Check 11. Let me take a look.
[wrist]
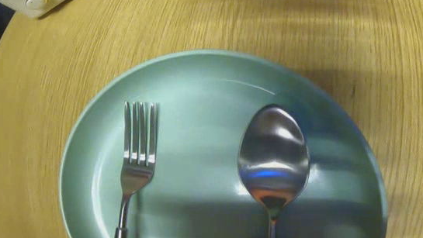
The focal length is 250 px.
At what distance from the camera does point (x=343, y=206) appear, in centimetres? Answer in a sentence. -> The estimated depth of point (x=343, y=206) from the camera is 12.7 cm.
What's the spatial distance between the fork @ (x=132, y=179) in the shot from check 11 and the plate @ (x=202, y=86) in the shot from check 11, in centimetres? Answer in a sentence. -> The distance from the fork @ (x=132, y=179) in the shot from check 11 to the plate @ (x=202, y=86) in the shot from check 11 is 8.8 cm.
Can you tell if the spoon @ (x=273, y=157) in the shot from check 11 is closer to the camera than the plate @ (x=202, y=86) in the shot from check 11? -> yes
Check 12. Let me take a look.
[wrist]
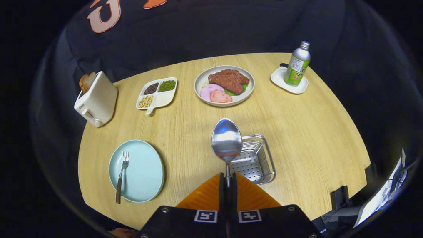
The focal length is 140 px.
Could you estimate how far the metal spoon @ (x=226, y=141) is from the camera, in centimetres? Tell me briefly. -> The metal spoon @ (x=226, y=141) is at a depth of 16.1 cm.
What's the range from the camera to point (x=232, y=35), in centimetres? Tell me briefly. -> Looking through the camera, point (x=232, y=35) is about 55.6 cm away.
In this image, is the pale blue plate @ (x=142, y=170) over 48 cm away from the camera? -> no
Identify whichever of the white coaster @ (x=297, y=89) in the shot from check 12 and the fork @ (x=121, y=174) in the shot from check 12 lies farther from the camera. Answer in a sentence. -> Between the white coaster @ (x=297, y=89) in the shot from check 12 and the fork @ (x=121, y=174) in the shot from check 12, the greater distance from the camera belongs to the white coaster.
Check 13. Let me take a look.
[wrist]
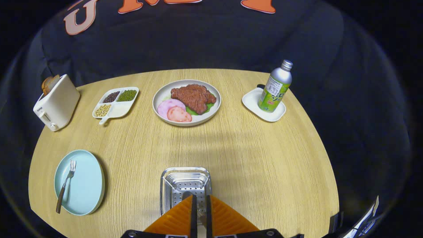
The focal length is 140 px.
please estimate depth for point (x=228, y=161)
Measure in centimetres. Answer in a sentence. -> From where the picture was taken, point (x=228, y=161) is about 32.4 cm away.
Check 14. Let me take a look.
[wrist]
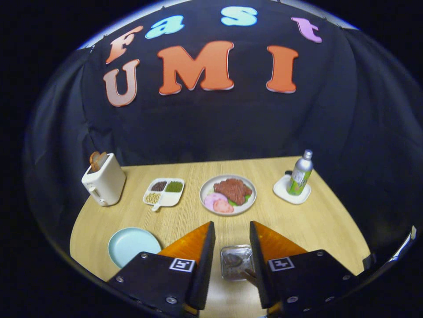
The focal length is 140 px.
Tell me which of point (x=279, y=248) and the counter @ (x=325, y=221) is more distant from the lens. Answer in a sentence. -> Measured from the camera, the farther of point (x=279, y=248) and the counter @ (x=325, y=221) is the counter @ (x=325, y=221).
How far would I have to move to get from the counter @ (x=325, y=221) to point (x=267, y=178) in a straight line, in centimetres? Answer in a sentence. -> Taking depth into account, the counter @ (x=325, y=221) and point (x=267, y=178) are 32.5 cm apart.
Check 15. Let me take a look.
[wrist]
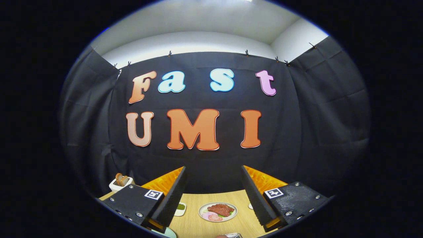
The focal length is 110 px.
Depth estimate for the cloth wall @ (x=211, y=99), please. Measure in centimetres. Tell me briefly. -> The cloth wall @ (x=211, y=99) sits 74.3 cm from the camera.
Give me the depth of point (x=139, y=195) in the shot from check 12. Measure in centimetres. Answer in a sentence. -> From the lens, point (x=139, y=195) in the shot from check 12 is about 28.2 cm away.
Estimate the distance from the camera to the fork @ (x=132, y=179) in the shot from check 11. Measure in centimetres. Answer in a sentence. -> The photo places the fork @ (x=132, y=179) in the shot from check 11 at a depth of 17.1 cm.
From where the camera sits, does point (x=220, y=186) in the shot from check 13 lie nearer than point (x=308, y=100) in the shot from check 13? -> yes
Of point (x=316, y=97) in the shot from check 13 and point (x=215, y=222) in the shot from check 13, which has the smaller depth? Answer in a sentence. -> Between point (x=316, y=97) in the shot from check 13 and point (x=215, y=222) in the shot from check 13, the lens is nearest to point (x=215, y=222) in the shot from check 13.
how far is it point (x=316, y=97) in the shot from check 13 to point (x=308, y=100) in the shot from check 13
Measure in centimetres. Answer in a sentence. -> A string stretched from point (x=316, y=97) in the shot from check 13 to point (x=308, y=100) in the shot from check 13 would measure 6.4 cm.
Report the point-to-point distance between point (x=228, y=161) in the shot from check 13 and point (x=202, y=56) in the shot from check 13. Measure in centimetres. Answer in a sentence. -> distance from point (x=228, y=161) in the shot from check 13 to point (x=202, y=56) in the shot from check 13 is roughly 56.1 cm
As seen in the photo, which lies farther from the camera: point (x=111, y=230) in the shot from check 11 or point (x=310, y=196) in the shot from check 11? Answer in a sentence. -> Comparing point (x=111, y=230) in the shot from check 11 with point (x=310, y=196) in the shot from check 11, the object at greater depth is point (x=111, y=230) in the shot from check 11.
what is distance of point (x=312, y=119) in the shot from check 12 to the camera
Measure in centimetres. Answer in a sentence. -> In camera coordinates, point (x=312, y=119) in the shot from check 12 has a depth of 33.8 cm.
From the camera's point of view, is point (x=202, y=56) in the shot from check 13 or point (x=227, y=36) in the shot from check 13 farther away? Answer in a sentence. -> Looking at point (x=227, y=36) in the shot from check 13 and point (x=202, y=56) in the shot from check 13, the one further back is point (x=202, y=56) in the shot from check 13.
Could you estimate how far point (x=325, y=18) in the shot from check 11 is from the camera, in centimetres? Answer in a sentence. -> Point (x=325, y=18) in the shot from check 11 lies at roughly 16.5 cm from the camera.
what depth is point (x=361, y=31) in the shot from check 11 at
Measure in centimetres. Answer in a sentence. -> Point (x=361, y=31) in the shot from check 11 sits 15.4 cm from the camera.
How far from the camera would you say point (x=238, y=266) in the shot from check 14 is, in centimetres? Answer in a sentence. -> In camera coordinates, point (x=238, y=266) in the shot from check 14 has a depth of 25.1 cm.
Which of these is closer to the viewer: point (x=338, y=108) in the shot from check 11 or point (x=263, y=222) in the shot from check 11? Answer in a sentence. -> Of point (x=338, y=108) in the shot from check 11 and point (x=263, y=222) in the shot from check 11, nearest the camera position is point (x=338, y=108) in the shot from check 11.
